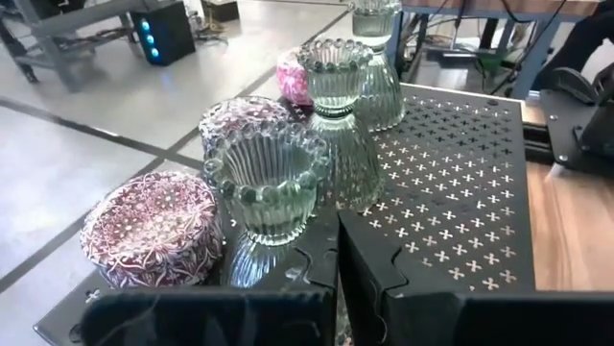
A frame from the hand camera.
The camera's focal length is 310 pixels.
<question>Ranking the spot at (564,139) and the spot at (484,213) by distance from the camera, which comes out farther?</question>
<answer>the spot at (564,139)</answer>
<question>Distance of the spot at (580,135) from the lens? A rough figure will do.</question>
<answer>0.4 m</answer>
<question>The spot at (204,84) or the spot at (153,144): which one is farther away from the camera?</question>
<answer>the spot at (204,84)</answer>
